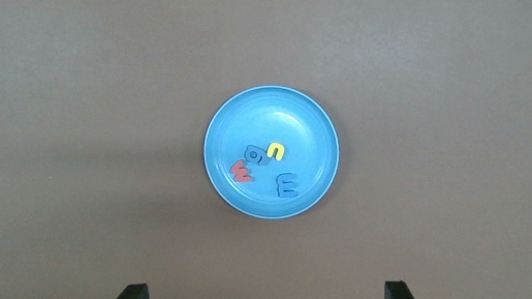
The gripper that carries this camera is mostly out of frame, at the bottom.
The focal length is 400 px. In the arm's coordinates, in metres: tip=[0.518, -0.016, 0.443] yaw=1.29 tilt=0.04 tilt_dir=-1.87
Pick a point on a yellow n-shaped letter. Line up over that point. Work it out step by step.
Yellow n-shaped letter: pixel (277, 148)
Going straight down, the gripper lands at: (296, 148)
Error right in the image: about -0.029 m
Error up in the image: about 0.000 m
Image right, in the arm's axes = (cos(yaw), sin(yaw)) = (cos(1.29), sin(1.29)) = (0.277, 0.961)
Image up, in the arm's axes = (-sin(yaw), cos(yaw)) = (-0.961, 0.277)
Move = error right * image right + error up * image up = -0.029 * (0.277, 0.961) + 0.000 * (-0.961, 0.277) = (-0.008, -0.028) m
Target = tip + move = (0.518, -0.016) + (-0.008, -0.028) = (0.510, -0.044) m
Length of the move = sqrt((-0.008)^2 + (-0.028)^2) = 0.029 m
Lined up to begin with (within 0.02 m)? 0.029 >= 0.02, so no
